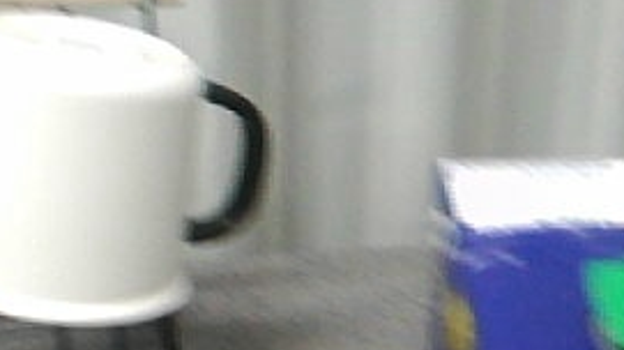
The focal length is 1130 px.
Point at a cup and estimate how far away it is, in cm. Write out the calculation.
Pixel: (56, 219)
Edge pixels: (76, 326), (112, 25)
Span in pixels = √((112 − 76)² + (326 − 25)²) = 303 px
Physical span ≈ 10.3 cm
Distance = focal length × physical span ÷ span in pixels = 1130 × 10.3 ÷ 303 = 38.4 cm
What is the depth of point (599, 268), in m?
0.17
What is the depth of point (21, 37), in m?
0.36
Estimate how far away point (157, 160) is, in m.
0.38
